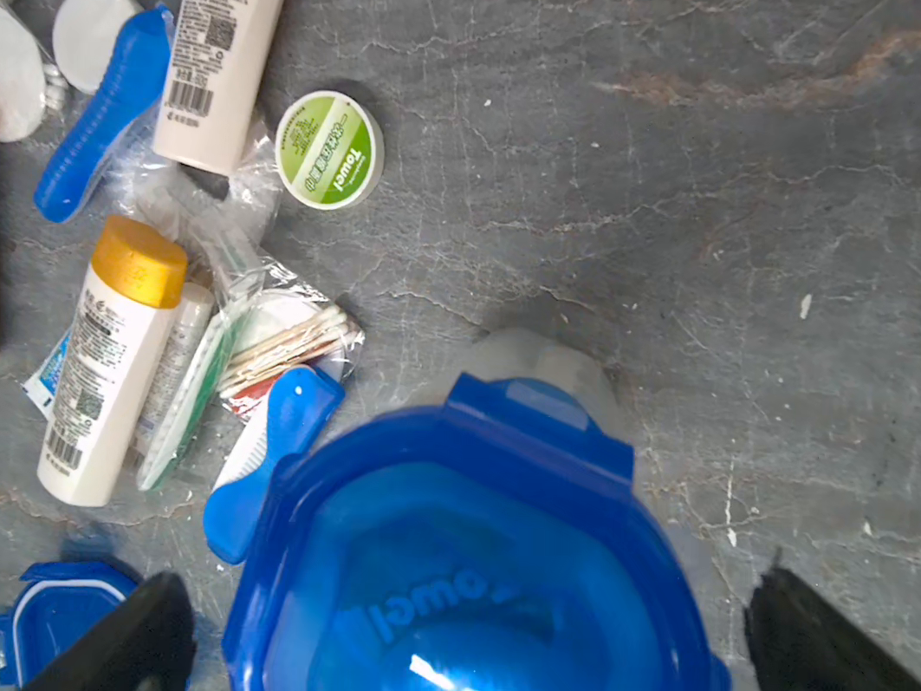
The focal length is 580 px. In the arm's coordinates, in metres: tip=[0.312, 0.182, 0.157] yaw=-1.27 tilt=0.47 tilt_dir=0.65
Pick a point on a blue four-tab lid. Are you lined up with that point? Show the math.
Blue four-tab lid: at (463, 637)
Spot straight below the gripper: (477, 596)
Error right in the picture ~ -0.003 m
Error up in the picture ~ -0.006 m
Picture right, in the arm's axes = (cos(yaw), sin(yaw)) = (cos(-1.27), sin(-1.27)) = (0.296, -0.955)
Picture up, in the arm's axes = (-sin(yaw), cos(yaw)) = (0.955, 0.296)
Move = error right * picture right + error up * picture up = -0.003 * (0.296, -0.955) + (-0.006) * (0.955, 0.296) = (-0.007, 0.001) m
Target = tip + move = (0.312, 0.182) + (-0.007, 0.001) = (0.305, 0.183) m
Distance to move = sqrt((-0.007)**2 + 0.001**2) = 0.007 m
Lined up (within 0.02 m)? 0.007 < 0.02, so yes
